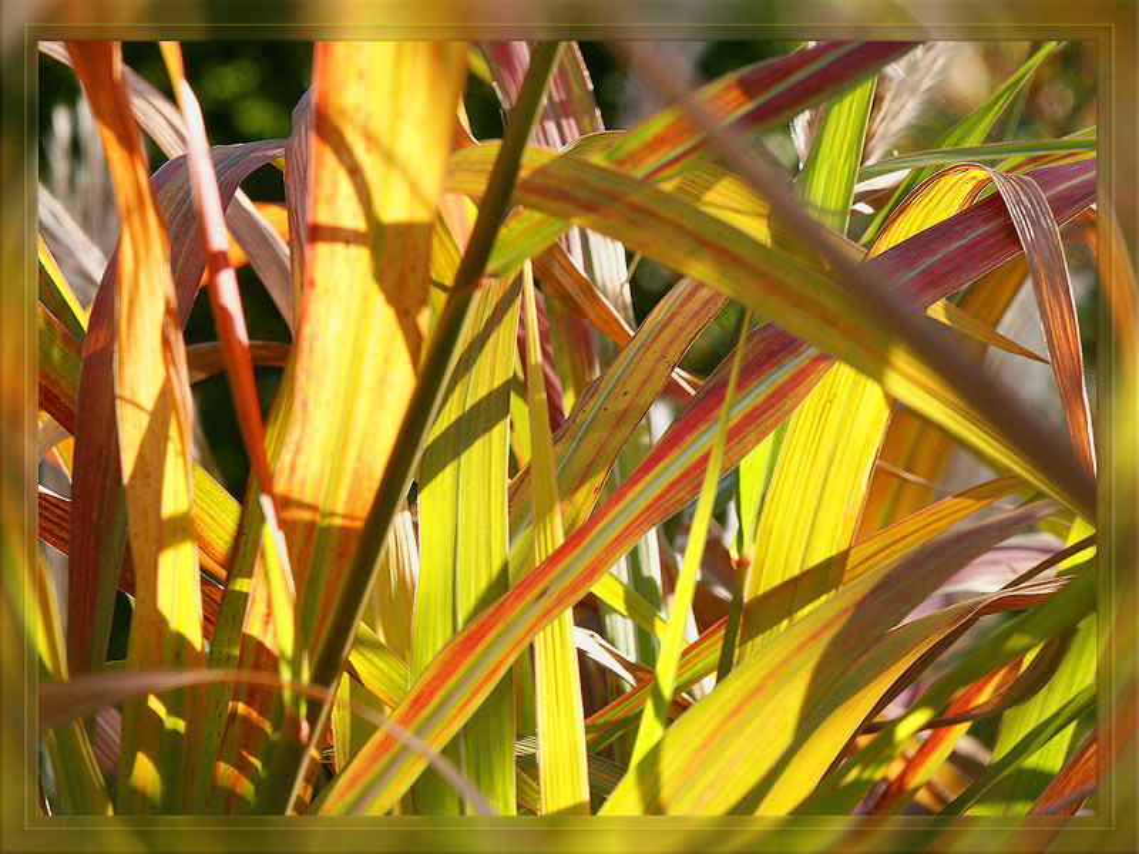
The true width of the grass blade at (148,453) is 11 mm.
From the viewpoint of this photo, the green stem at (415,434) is 191 mm away.
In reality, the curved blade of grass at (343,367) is 18 mm wide.
